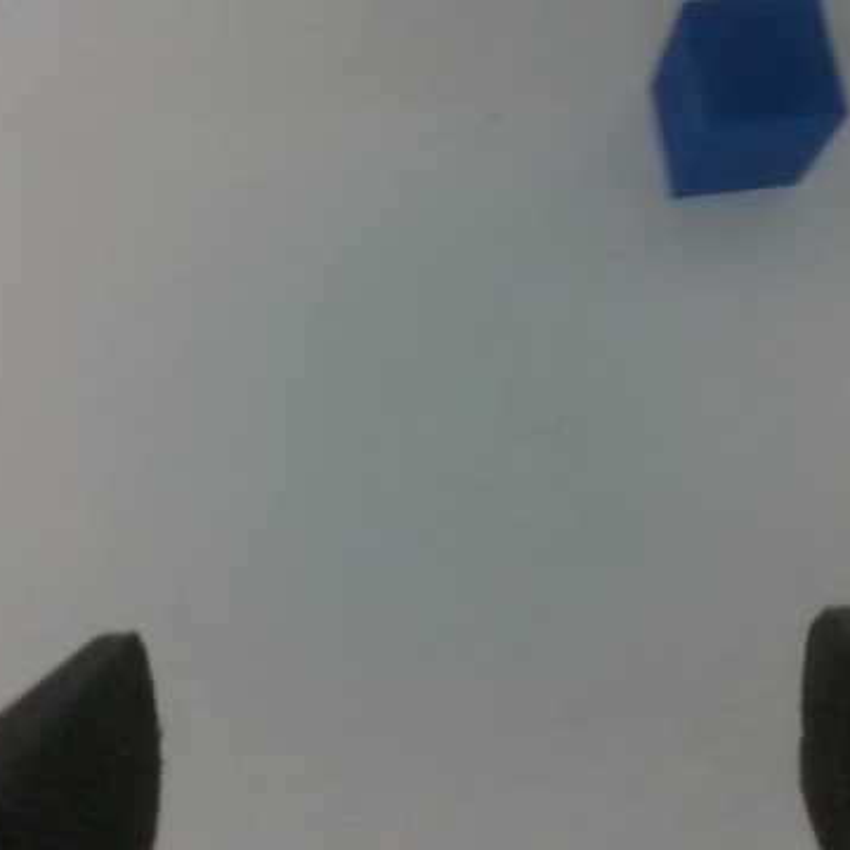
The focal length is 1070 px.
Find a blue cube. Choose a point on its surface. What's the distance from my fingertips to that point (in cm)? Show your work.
Where the fingertips would meet: pixel (500, 687), depth: about 11.9 cm
Blue cube: pixel (752, 109), depth: about 37.4 cm
Ahead = object depth - fingertip depth = 37.4 - 11.9 = 25.5 cm
Right of the fingertips: about 9.5 cm
Down from the fingertips: about -14.1 cm
Distance = sqrt(ahead^2 + right^2 + down^2) = sqrt(25.5^2 + 9.5^2 + (-14.1)^2) = 30.6 cm
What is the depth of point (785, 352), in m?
0.404
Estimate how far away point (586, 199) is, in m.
0.420
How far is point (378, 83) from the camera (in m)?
0.431
